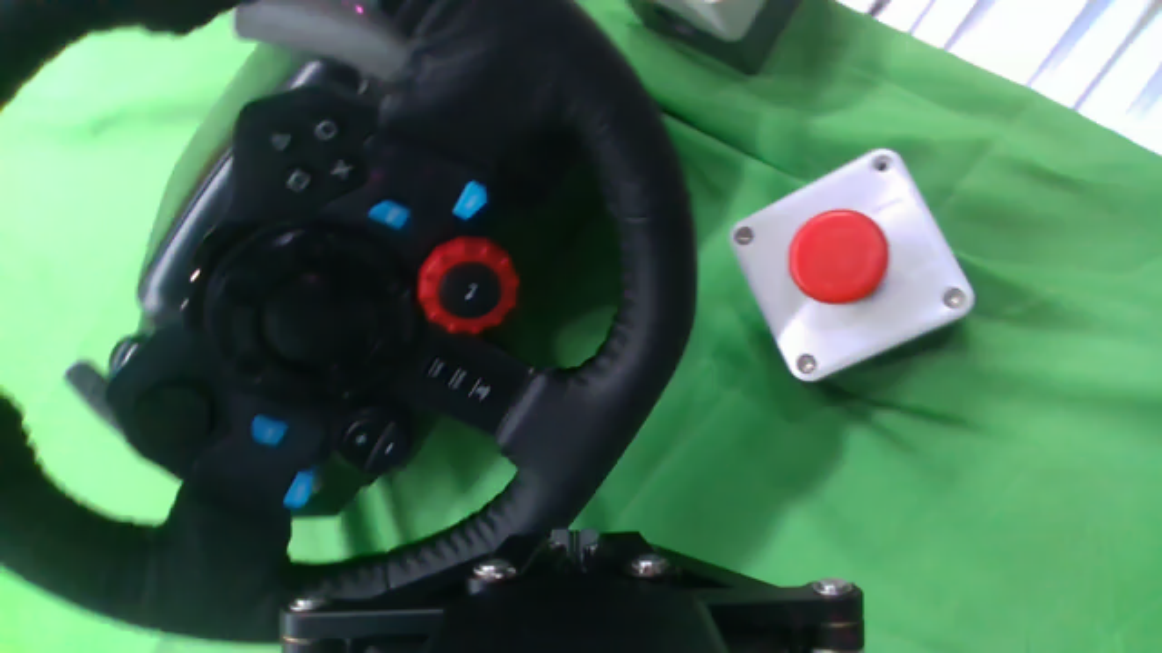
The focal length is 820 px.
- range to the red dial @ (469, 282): 29.8 cm
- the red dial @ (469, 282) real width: 3.7 cm
